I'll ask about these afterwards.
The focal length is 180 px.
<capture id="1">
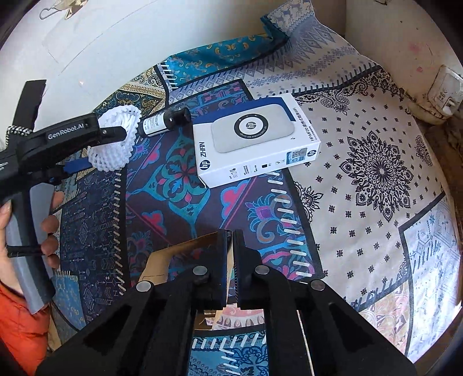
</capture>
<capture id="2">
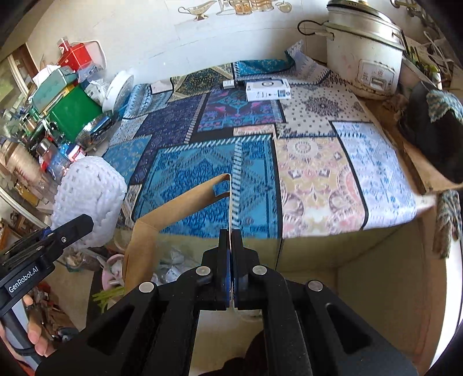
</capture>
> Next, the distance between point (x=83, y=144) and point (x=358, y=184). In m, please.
Close to 0.737 meters.
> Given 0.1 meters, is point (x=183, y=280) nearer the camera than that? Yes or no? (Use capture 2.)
yes
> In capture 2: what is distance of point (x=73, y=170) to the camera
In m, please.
Point (x=73, y=170) sits about 0.120 meters away.
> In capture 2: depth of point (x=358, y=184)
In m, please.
Its depth is about 0.227 meters.
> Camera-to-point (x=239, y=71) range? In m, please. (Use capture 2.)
Close to 0.533 meters.
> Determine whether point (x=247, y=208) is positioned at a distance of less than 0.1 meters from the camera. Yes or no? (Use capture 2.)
no
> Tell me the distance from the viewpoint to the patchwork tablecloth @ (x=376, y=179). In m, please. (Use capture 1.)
That's 0.138 meters.
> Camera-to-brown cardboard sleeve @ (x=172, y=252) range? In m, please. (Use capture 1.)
Looks like 0.157 meters.
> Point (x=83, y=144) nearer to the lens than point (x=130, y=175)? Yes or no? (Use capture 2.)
no
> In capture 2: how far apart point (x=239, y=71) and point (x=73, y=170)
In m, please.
roughly 0.609 meters
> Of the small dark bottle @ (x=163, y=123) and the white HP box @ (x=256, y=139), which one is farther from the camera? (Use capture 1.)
Looks like the small dark bottle.
